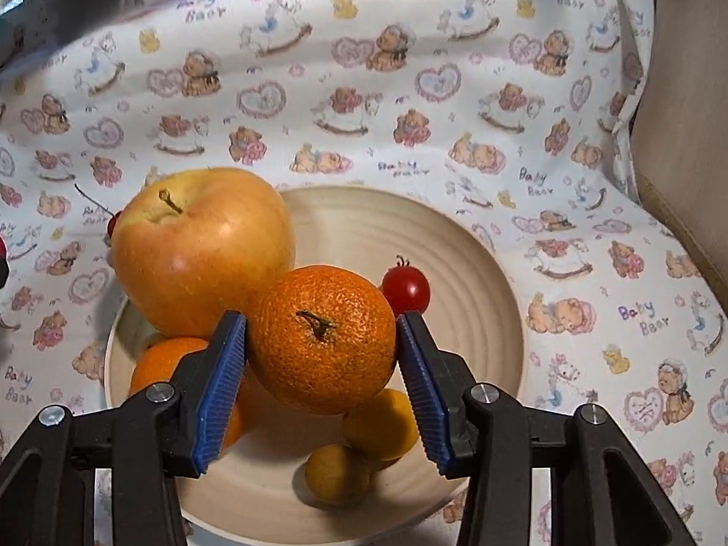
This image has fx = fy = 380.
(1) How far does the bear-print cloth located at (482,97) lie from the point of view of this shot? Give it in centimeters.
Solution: 26.7 centimeters
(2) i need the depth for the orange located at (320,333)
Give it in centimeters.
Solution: 10.5 centimeters
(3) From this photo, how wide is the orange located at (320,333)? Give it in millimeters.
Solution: 45 millimeters
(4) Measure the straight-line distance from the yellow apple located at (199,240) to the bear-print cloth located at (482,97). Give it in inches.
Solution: 9.4 inches
